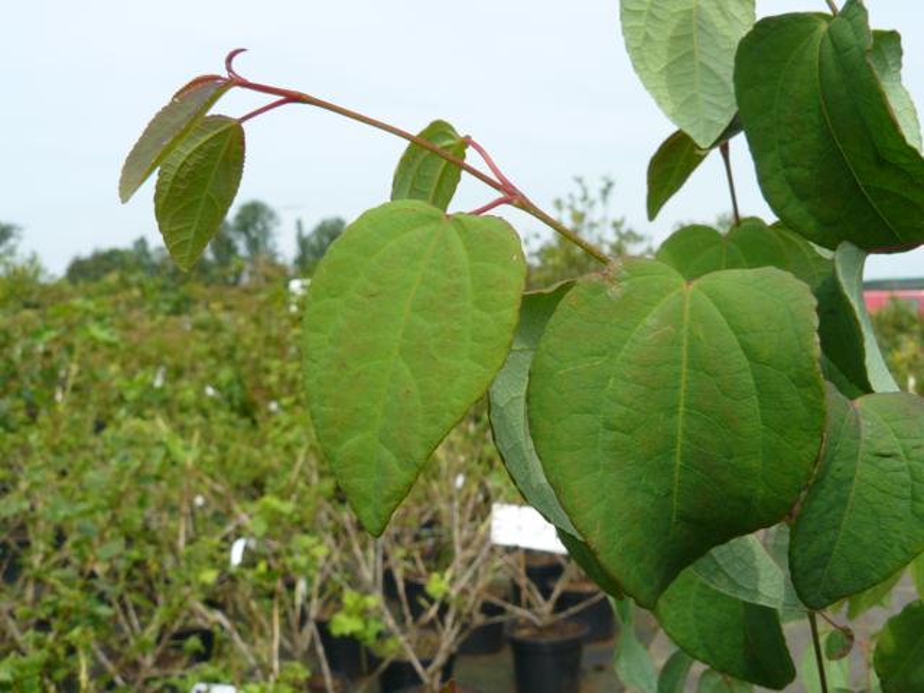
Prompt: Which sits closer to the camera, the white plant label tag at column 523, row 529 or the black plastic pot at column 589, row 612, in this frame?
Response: Of the white plant label tag at column 523, row 529 and the black plastic pot at column 589, row 612, the camera is closer to the white plant label tag.

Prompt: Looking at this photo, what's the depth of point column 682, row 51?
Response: The estimated depth of point column 682, row 51 from the camera is 1.39 metres.

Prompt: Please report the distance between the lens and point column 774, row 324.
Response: The depth at point column 774, row 324 is 1.33 metres.

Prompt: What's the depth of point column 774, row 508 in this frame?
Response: The distance from the camera to point column 774, row 508 comes out to 1.32 metres.

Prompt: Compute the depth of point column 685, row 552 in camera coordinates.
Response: From where the picture was taken, point column 685, row 552 is about 1.33 metres away.

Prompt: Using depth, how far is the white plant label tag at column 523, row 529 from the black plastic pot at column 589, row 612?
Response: The estimated distance from the black plastic pot at column 589, row 612 to the white plant label tag at column 523, row 529 is 1.08 metres.

